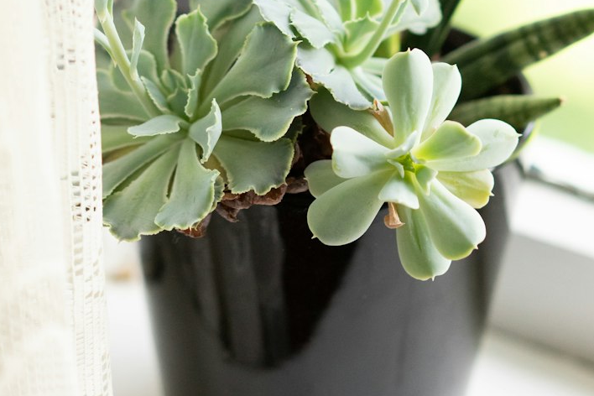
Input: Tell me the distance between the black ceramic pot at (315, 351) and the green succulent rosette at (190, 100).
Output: 11.0cm
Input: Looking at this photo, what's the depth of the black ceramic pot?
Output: 63.7cm
